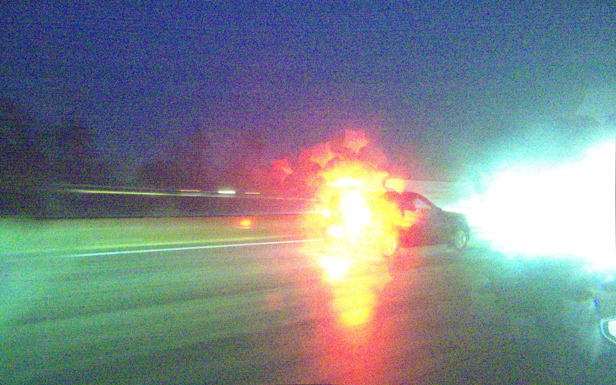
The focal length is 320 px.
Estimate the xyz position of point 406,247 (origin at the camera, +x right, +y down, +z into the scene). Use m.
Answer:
(2.51, 1.33, 8.26)

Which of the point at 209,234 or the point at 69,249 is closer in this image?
the point at 69,249

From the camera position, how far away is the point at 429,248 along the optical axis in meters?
8.87

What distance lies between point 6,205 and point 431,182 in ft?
109

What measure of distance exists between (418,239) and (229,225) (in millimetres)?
6171

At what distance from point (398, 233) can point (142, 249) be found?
22.0ft

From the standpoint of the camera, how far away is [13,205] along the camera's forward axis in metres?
8.07

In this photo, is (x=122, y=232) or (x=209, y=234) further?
(x=209, y=234)

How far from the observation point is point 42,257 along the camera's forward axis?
745 centimetres

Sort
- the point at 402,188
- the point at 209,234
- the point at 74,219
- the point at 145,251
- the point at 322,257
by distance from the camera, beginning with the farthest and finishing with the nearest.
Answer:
1. the point at 402,188
2. the point at 209,234
3. the point at 74,219
4. the point at 145,251
5. the point at 322,257

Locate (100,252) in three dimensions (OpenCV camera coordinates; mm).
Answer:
(-5198, 1380, 7828)

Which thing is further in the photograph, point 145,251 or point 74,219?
point 74,219

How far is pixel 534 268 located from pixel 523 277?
98 cm

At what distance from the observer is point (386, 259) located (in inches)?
296

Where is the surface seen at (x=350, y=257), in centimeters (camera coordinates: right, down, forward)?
(95, 140, 740)

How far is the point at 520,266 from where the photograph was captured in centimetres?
672

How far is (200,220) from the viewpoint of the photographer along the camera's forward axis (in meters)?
10.4

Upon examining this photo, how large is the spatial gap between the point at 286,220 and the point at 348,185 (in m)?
24.5

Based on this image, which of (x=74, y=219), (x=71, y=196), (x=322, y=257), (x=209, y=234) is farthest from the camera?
(x=71, y=196)

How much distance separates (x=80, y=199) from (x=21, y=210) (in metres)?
35.0

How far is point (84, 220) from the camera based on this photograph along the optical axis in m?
8.84

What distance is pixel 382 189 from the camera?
30644mm

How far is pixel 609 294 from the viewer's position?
4.92 meters
